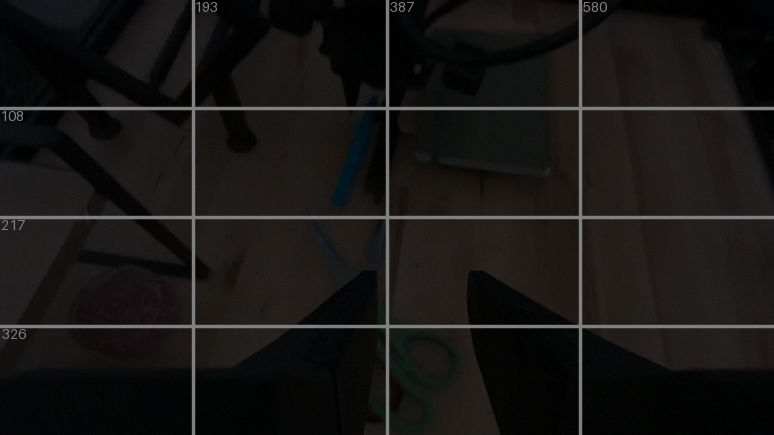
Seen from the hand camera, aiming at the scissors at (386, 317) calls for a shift down.
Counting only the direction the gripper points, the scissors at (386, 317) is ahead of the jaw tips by six inches.
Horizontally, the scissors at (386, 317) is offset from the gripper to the left.
